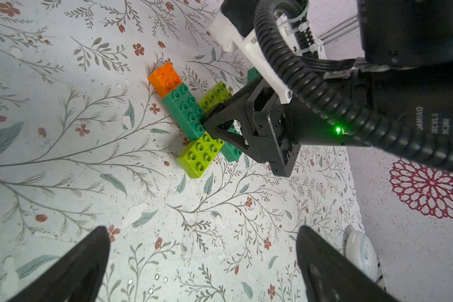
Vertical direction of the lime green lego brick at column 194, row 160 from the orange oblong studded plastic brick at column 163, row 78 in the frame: down
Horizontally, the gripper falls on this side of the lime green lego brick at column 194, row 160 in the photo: right
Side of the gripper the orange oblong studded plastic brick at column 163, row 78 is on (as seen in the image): left
